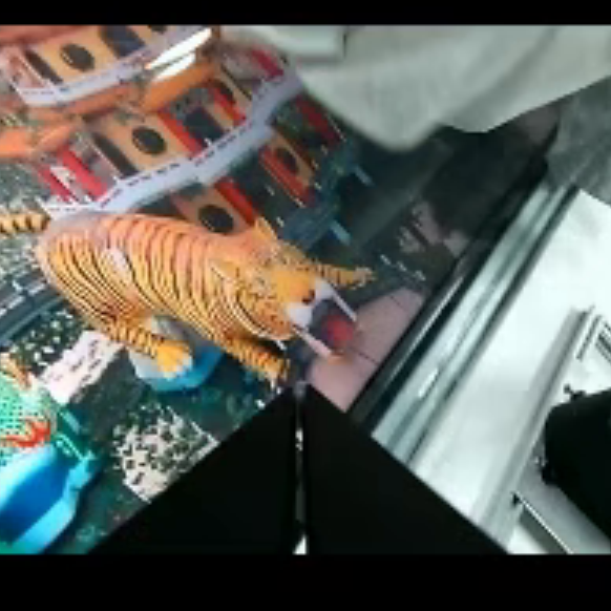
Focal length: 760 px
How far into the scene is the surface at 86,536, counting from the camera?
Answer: 40.4 cm.
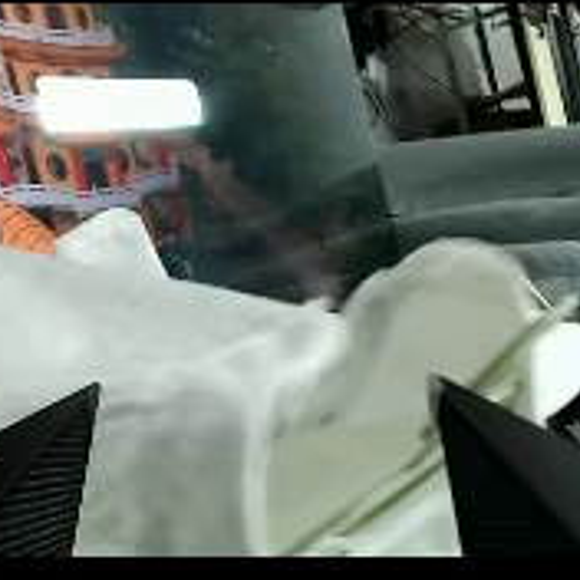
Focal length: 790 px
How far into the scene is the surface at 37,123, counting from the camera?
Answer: 59.9 cm.
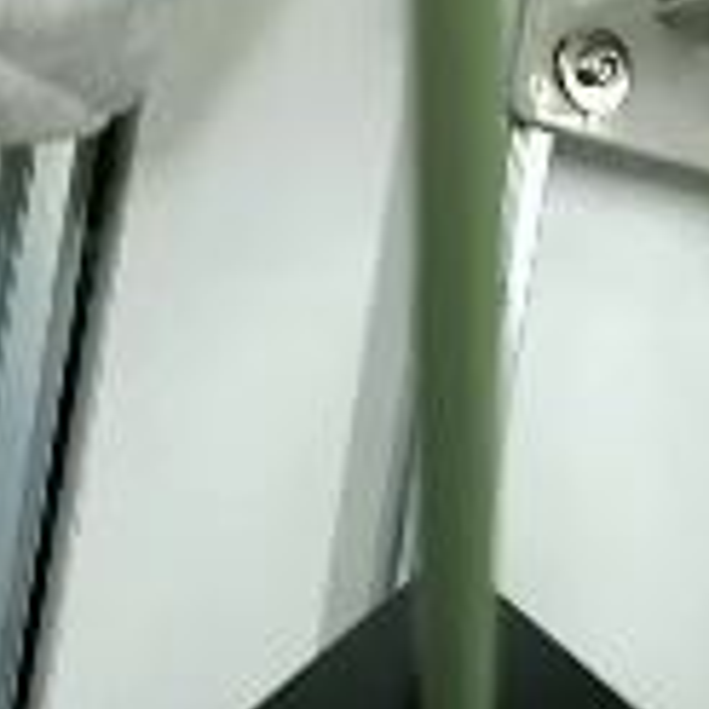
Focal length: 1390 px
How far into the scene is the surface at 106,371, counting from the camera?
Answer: 28.2 cm.
